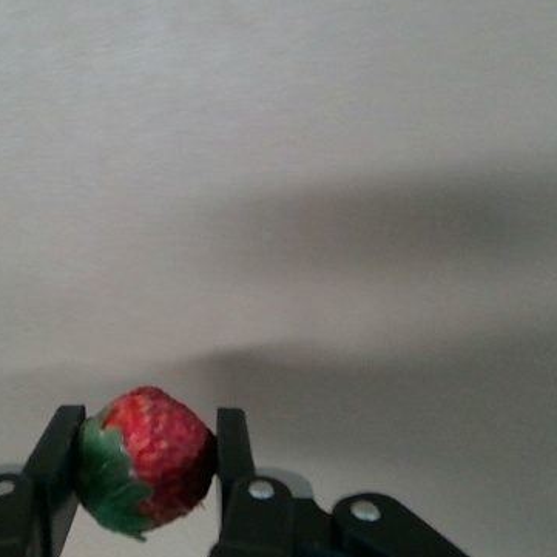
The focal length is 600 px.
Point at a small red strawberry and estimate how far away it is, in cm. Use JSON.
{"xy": [145, 469], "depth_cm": 13.2}
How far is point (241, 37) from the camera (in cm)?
18.9
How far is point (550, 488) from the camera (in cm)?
19.5
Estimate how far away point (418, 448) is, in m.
0.20
